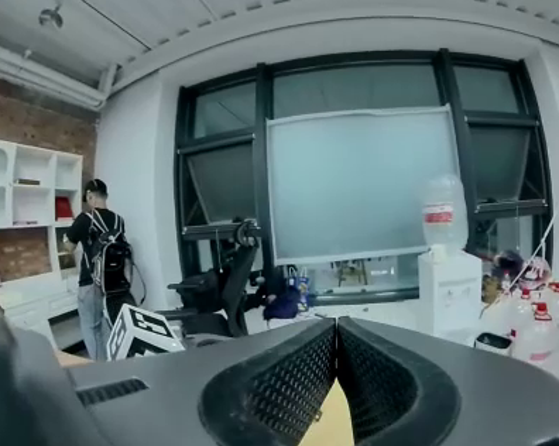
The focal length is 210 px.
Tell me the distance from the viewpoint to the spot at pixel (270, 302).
From the viewpoint of this photo, the spot at pixel (270, 302) is 168 cm away.
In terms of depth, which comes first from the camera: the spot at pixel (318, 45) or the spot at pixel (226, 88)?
Comparing how far the spot at pixel (318, 45) and the spot at pixel (226, 88) are from the camera, the nearer is the spot at pixel (318, 45).
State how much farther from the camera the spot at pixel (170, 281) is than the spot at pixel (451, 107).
From the camera, the spot at pixel (170, 281) is more distant than the spot at pixel (451, 107) by 73 cm.
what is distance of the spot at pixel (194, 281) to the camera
The camera's distance to the spot at pixel (194, 281) comes out to 182 cm.
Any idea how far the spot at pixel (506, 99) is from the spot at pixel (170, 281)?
Going straight from the spot at pixel (506, 99) to the spot at pixel (170, 281) covers 362 cm.
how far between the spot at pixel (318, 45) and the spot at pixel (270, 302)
The estimated distance from the spot at pixel (270, 302) to the spot at pixel (318, 45) is 213 cm.
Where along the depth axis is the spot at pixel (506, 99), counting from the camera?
Measured from the camera, the spot at pixel (506, 99) is 109 cm away.
